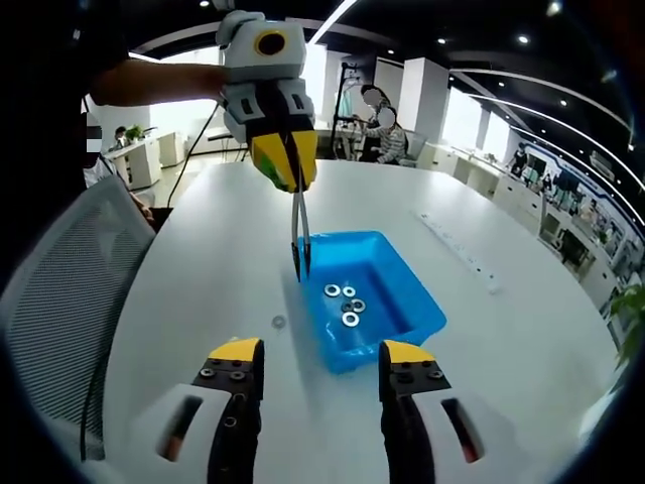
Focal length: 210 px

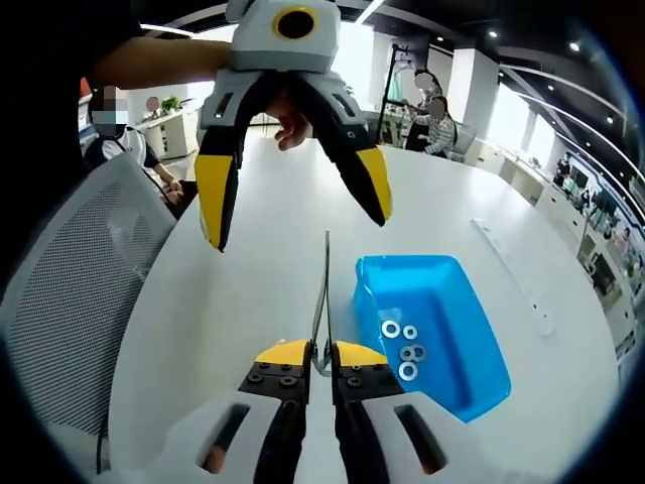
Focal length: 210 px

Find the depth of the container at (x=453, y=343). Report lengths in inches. 7.1 in.
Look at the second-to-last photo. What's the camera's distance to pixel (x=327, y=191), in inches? 21.2 in.
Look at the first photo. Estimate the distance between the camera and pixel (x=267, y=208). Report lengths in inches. 17.1 in.
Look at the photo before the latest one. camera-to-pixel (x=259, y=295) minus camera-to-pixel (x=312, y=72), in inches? -107.4 in.
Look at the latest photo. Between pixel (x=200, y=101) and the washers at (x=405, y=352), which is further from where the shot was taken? Pixel (x=200, y=101).
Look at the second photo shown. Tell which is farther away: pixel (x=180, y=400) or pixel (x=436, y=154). Pixel (x=436, y=154).
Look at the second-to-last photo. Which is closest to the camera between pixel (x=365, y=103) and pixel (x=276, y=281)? Pixel (x=276, y=281).
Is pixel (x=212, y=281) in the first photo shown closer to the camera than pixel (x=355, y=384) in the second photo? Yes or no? No.
